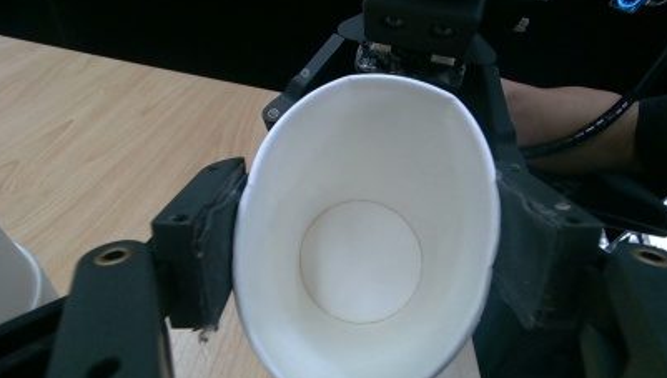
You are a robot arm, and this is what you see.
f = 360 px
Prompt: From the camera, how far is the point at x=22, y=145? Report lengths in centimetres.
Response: The camera is 32.2 cm from the point at x=22, y=145.

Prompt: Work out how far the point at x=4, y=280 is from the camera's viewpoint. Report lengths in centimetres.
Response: Estimated at 11.1 cm.

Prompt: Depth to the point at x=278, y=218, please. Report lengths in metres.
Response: Estimated at 0.103 m.

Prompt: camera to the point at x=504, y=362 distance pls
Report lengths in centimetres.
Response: 29.8 cm, roughly.

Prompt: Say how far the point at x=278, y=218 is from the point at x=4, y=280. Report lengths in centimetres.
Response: 8.7 cm

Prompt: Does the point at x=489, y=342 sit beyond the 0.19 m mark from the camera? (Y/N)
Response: Y

